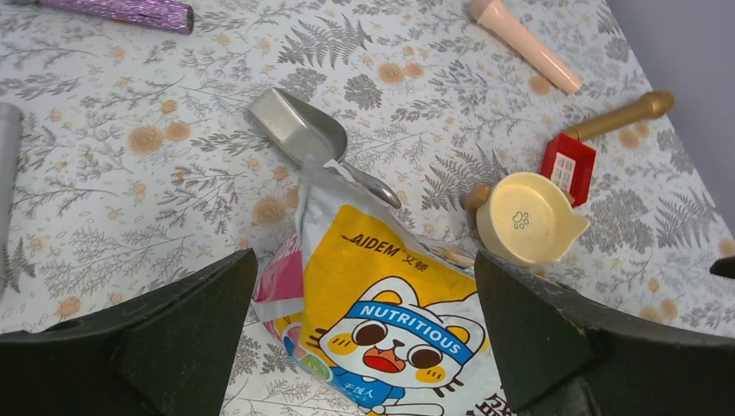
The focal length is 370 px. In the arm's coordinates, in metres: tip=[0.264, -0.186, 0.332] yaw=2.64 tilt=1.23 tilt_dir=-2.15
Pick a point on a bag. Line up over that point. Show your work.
Bag: at (379, 328)
Going straight down, the gripper lands at: (333, 292)
Offset right in the image ~ 0.037 m
Offset up in the image ~ -0.021 m
Image right, in the arm's axes = (cos(yaw), sin(yaw)) = (cos(2.64), sin(2.64)) = (-0.877, 0.481)
Image up, in the arm's axes = (-sin(yaw), cos(yaw)) = (-0.481, -0.877)
Move = offset right * image right + offset up * image up = 0.037 * (-0.877, 0.481) + (-0.021) * (-0.481, -0.877) = (-0.022, 0.036) m
New position = tip + move = (0.264, -0.186) + (-0.022, 0.036) = (0.242, -0.150) m
Length of the move = sqrt((-0.022)**2 + 0.036**2) = 0.042 m
Lined up before moving (within 0.02 m)? 0.042 >= 0.02, so no
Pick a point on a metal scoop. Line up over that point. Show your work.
Metal scoop: at (307, 133)
Going straight down, the gripper lands at: (333, 292)
Offset right in the image ~ -0.019 m
Offset up in the image ~ 0.244 m
Image right, in the arm's axes = (cos(yaw), sin(yaw)) = (cos(2.64), sin(2.64)) = (-0.877, 0.481)
Image up, in the arm's axes = (-sin(yaw), cos(yaw)) = (-0.481, -0.877)
Move = offset right * image right + offset up * image up = -0.019 * (-0.877, 0.481) + 0.244 * (-0.481, -0.877) = (-0.101, -0.223) m
New position = tip + move = (0.264, -0.186) + (-0.101, -0.223) = (0.163, -0.409) m
Length of the move = sqrt((-0.101)**2 + (-0.223)**2) = 0.245 m
Lined up before moving (within 0.02 m)? 0.245 >= 0.02, so no
